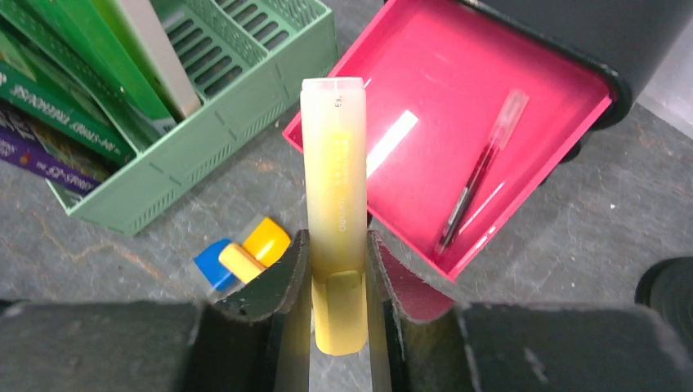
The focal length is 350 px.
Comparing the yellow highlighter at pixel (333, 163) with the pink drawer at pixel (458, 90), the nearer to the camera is the yellow highlighter.
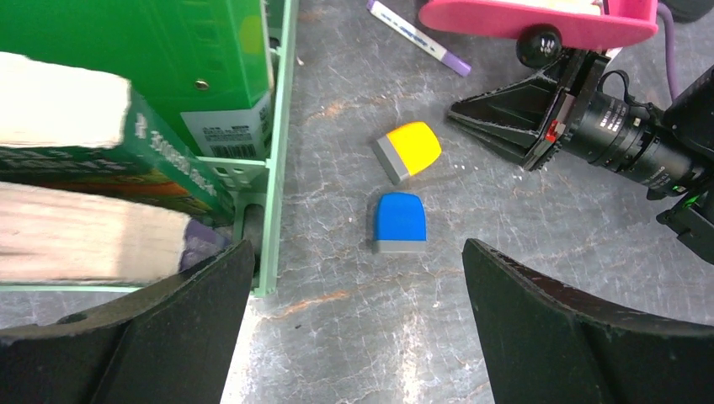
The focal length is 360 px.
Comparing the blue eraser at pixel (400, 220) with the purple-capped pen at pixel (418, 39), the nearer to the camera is the blue eraser.
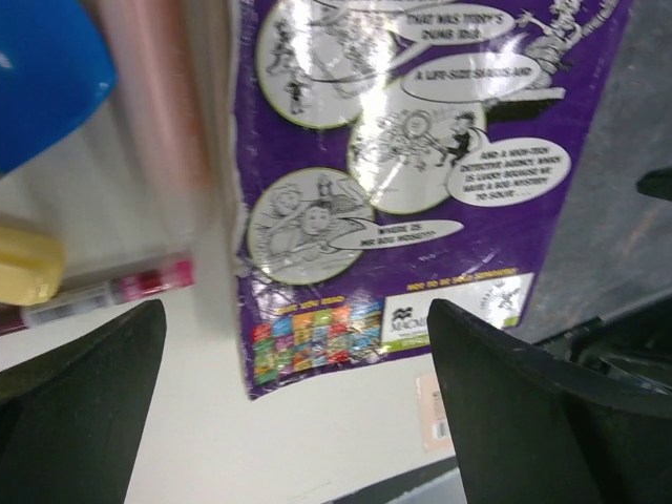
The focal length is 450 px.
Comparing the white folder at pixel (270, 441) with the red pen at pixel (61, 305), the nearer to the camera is the red pen.
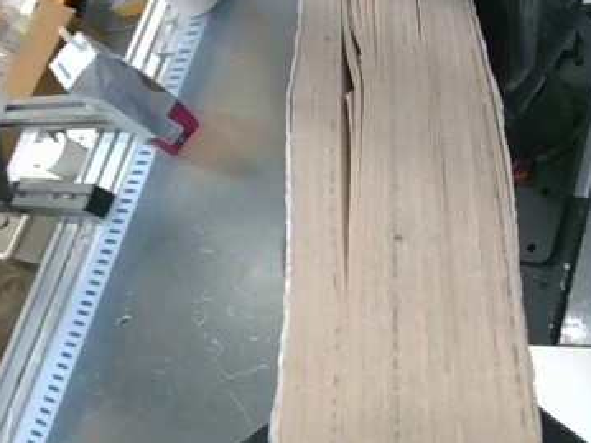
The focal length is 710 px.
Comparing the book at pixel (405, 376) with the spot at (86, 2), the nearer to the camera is the book at pixel (405, 376).
